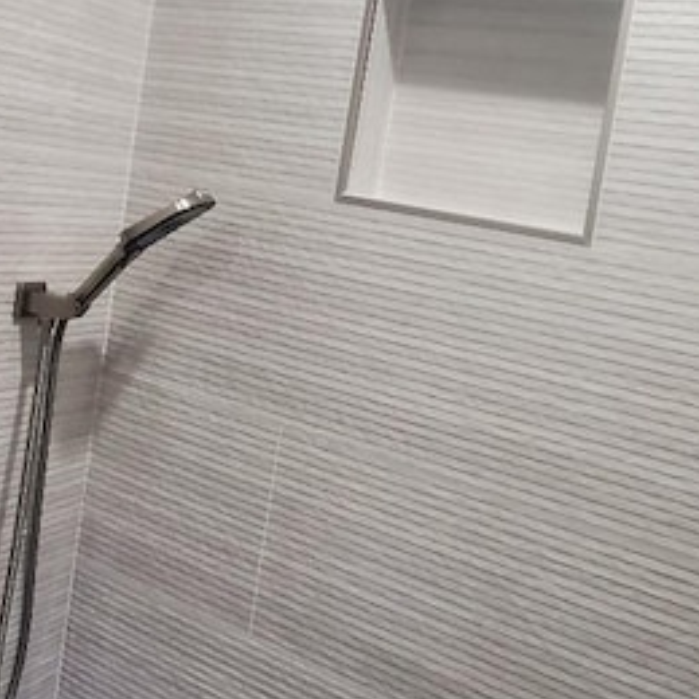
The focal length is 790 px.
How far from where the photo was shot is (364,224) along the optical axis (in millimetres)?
1043

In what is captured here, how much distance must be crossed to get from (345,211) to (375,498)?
381 millimetres

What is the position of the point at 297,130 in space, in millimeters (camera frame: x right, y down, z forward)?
(-74, -312, 1075)

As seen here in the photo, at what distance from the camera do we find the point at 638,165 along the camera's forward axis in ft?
2.87

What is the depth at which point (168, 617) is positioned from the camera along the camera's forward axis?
1260mm

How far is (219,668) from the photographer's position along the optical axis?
121cm

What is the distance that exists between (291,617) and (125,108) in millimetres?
789

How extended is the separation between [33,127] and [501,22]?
2.17 feet

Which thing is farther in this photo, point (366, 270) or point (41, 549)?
point (41, 549)

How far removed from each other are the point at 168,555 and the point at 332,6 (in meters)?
0.84

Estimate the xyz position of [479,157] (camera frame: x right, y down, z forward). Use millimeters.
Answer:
(173, -263, 1036)

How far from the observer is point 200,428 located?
1202 mm

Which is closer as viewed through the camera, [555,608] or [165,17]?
[555,608]

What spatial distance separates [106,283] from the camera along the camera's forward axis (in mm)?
1106

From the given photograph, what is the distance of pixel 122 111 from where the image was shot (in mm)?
1198

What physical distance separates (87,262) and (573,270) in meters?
0.74

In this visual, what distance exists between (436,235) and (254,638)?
63 centimetres

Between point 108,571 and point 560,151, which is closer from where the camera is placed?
point 560,151

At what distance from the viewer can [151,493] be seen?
1.26m

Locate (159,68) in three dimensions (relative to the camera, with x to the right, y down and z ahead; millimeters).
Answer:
(-298, -445, 1191)

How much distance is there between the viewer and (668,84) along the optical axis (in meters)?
0.85
